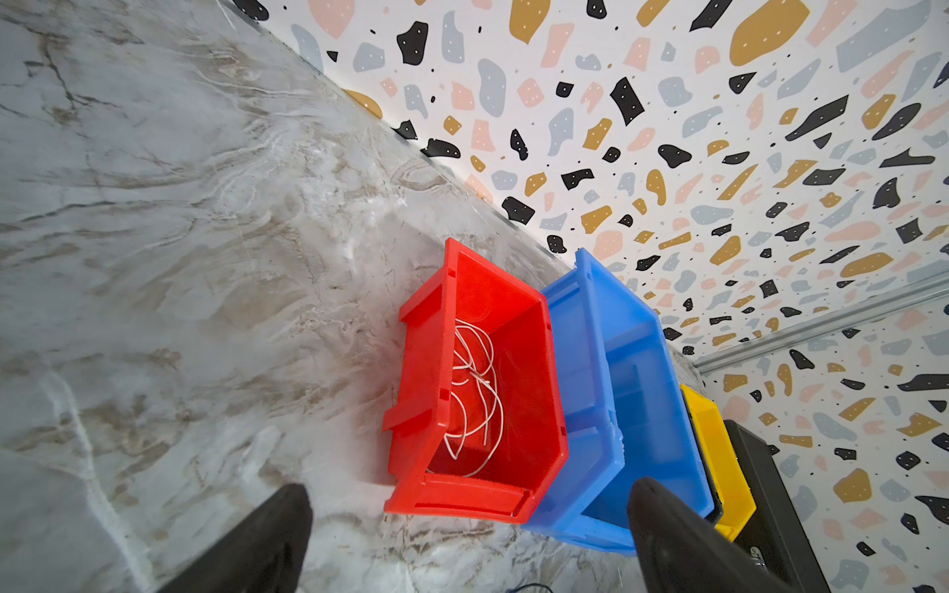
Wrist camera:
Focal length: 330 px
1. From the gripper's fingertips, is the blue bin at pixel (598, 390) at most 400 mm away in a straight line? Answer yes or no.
Yes
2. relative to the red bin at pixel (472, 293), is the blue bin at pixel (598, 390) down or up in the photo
down
